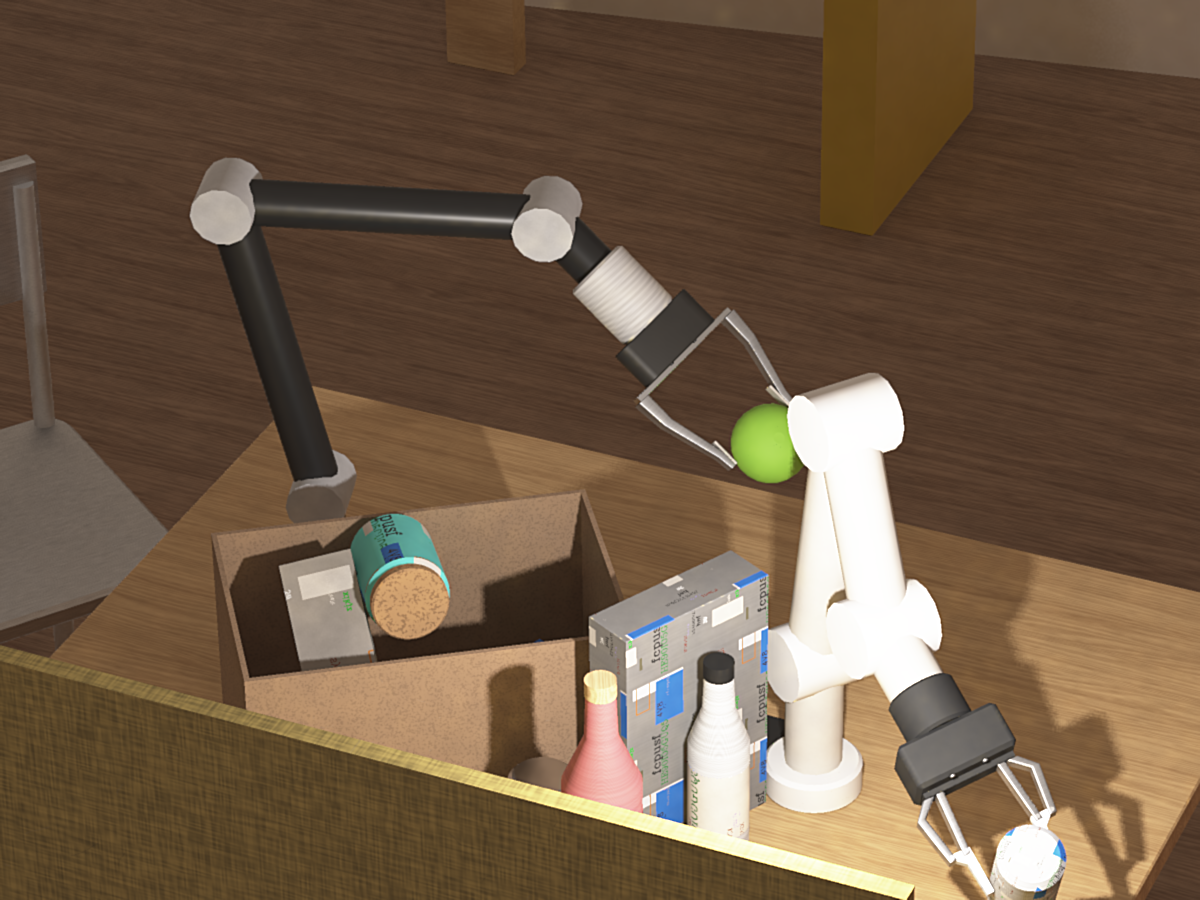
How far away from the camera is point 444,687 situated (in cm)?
433.8

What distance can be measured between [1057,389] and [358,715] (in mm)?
2700

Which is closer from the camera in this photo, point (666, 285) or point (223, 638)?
point (223, 638)

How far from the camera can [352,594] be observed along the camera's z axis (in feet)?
14.564

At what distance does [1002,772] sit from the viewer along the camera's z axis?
419.4cm

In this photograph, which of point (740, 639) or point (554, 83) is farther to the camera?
point (554, 83)

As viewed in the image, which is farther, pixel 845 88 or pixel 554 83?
pixel 554 83

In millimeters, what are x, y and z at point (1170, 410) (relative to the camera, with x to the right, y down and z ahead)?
(858, -59, 6795)

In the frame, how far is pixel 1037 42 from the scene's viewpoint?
7.725 m

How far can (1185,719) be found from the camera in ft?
15.067

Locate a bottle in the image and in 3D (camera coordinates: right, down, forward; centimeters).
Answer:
(719, 756), at (11.4, 29.3, 431.4)

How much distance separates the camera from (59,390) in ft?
22.571

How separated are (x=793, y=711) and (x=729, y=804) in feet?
0.449

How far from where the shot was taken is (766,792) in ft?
14.731

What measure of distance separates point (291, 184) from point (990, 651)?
87.4 centimetres

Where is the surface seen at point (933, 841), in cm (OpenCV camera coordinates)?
(30.8, 36.1, 416.7)

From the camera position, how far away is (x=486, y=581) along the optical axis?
459.4 centimetres

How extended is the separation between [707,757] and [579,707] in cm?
14.6
